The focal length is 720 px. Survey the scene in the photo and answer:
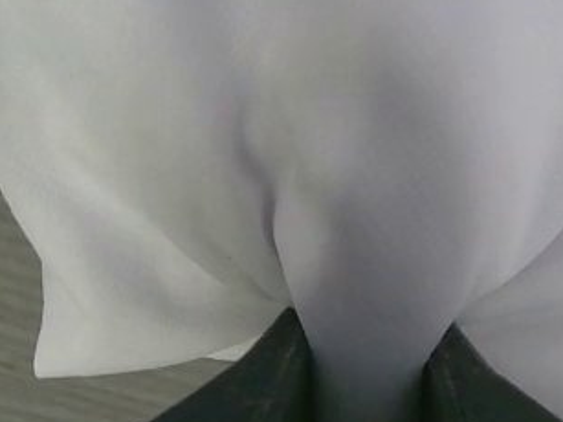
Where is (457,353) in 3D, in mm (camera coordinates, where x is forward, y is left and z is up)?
(110, -28, -22)

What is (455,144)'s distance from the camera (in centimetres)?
12.6

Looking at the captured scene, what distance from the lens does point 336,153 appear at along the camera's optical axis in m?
0.128

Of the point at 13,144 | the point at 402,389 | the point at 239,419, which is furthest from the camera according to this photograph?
the point at 13,144

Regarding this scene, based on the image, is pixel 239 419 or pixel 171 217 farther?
pixel 171 217

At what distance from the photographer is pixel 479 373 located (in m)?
0.100

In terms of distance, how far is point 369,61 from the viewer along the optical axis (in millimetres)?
130

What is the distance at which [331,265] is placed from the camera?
12.4cm

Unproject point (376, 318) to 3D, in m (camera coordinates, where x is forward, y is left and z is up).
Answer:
(0.123, -0.017, -0.019)

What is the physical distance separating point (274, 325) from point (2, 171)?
62mm

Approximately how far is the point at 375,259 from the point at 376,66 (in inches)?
1.37

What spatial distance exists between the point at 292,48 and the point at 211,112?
0.019m

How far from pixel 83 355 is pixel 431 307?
75mm

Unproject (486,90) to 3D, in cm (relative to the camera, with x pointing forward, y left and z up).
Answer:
(12.8, -3.7, 2.2)

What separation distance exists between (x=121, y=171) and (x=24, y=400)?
2.50 inches

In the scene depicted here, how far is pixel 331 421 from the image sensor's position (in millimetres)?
126

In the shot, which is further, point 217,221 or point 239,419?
point 217,221

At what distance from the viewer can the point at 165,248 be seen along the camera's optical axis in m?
0.143

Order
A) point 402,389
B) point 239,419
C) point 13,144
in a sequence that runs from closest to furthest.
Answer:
1. point 239,419
2. point 402,389
3. point 13,144

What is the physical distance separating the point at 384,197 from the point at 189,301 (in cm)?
4.5

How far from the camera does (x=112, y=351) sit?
0.152m

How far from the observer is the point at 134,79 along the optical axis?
0.138 m
